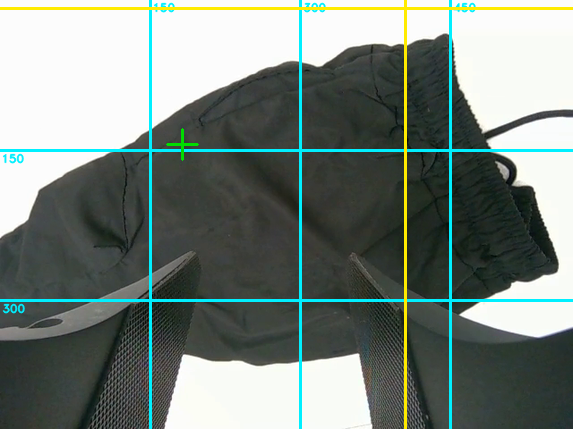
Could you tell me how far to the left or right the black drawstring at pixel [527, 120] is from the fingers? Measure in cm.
16.6 to the right
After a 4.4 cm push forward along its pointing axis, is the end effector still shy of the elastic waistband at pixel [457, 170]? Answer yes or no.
Yes.
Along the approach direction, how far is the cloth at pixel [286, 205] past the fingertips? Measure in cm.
9.9
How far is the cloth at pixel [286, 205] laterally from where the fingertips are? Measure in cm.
0.6 to the right
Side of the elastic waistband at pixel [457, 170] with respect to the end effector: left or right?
right
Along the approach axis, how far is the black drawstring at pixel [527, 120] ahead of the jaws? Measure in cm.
11.7
